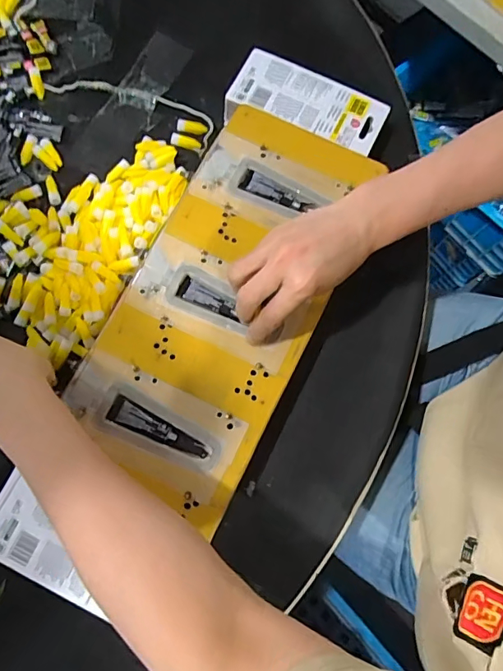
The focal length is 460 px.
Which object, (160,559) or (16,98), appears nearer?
(160,559)

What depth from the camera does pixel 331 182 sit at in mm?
449

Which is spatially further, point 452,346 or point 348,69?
point 348,69

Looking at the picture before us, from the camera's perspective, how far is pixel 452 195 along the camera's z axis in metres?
0.345

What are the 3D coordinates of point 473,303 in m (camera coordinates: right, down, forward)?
(0.259, -0.038, 0.538)

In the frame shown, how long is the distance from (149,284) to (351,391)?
21.8cm

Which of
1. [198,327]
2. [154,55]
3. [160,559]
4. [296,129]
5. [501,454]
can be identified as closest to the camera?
[501,454]

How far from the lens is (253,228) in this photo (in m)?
0.440

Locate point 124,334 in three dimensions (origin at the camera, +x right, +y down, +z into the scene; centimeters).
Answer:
(-11.4, -0.1, 41.2)

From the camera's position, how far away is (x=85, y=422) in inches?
15.40

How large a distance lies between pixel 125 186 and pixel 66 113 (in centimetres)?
13.1

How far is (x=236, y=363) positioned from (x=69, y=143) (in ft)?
1.017

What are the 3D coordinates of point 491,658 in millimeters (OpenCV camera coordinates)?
(91, 123, 175)

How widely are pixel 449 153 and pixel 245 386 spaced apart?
0.798 ft

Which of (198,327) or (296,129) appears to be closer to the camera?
(198,327)

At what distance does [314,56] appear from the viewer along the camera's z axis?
0.606m

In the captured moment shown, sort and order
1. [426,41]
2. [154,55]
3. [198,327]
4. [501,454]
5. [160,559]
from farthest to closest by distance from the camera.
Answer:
[426,41]
[154,55]
[198,327]
[160,559]
[501,454]

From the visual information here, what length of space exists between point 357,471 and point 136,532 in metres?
0.233

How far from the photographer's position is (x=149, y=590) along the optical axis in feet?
0.813

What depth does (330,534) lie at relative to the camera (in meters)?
0.413

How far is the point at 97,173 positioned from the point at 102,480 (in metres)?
0.342

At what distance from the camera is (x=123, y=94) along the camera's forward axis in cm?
50.9

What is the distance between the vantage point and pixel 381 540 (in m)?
0.479
